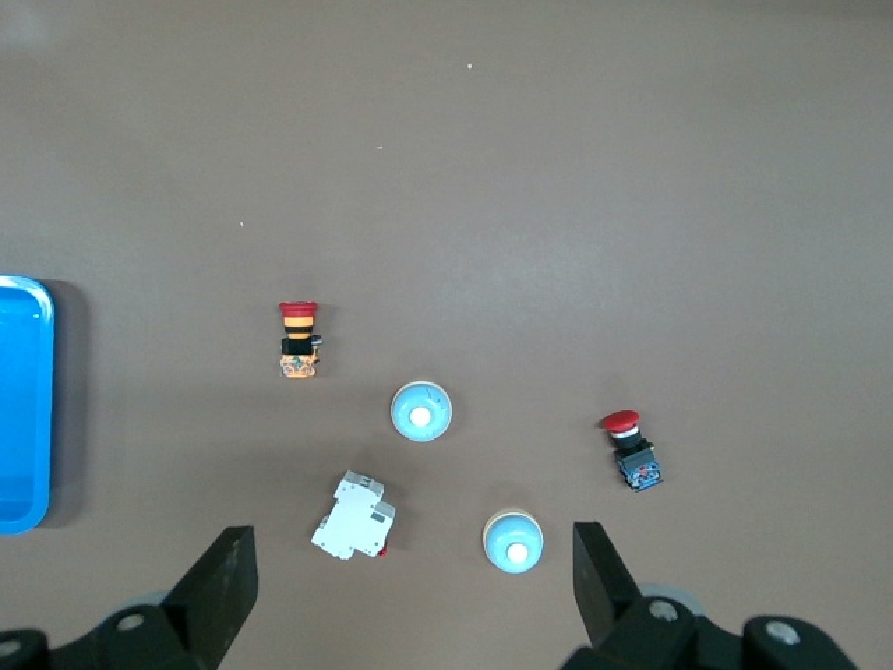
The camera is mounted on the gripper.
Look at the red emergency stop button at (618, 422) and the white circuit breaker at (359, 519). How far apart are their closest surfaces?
roughly 0.235 meters
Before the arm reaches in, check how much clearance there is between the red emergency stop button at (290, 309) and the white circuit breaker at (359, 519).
roughly 0.161 meters
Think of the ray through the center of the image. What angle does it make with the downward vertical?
roughly 2°
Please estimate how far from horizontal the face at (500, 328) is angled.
roughly 0°
